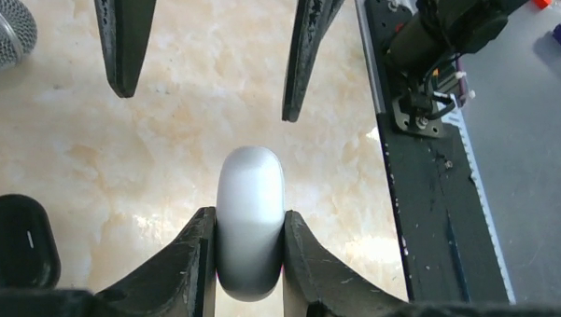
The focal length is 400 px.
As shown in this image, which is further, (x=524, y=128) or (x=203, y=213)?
(x=524, y=128)

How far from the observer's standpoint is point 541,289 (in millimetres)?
432

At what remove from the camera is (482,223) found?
43.4 cm

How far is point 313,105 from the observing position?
40.3 cm

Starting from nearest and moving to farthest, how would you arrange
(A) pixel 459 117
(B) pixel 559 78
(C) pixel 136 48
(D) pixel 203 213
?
(C) pixel 136 48 → (D) pixel 203 213 → (A) pixel 459 117 → (B) pixel 559 78

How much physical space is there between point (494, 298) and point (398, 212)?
12.4 cm

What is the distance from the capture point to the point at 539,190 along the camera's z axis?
0.510m

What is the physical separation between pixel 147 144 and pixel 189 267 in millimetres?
230

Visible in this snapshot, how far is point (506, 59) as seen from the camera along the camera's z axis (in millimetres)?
622

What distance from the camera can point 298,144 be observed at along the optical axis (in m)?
0.372

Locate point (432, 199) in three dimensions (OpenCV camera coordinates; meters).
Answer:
(0.152, 0.042, 0.418)

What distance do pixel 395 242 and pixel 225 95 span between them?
204mm

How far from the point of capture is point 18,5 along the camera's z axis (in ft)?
0.835

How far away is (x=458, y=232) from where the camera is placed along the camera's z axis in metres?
0.412

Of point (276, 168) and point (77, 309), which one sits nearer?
point (77, 309)

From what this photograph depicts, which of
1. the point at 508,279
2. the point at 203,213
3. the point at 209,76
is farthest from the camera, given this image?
the point at 508,279

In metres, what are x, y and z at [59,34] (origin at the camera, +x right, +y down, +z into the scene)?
(-0.176, -0.099, 0.309)

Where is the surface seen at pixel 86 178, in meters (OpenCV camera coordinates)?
(-0.136, 0.014, 0.270)

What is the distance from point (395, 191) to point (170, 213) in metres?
0.222

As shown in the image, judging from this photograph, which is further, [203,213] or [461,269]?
[461,269]

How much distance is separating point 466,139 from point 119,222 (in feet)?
1.316

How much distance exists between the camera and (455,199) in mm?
432

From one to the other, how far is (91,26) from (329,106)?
0.231 meters
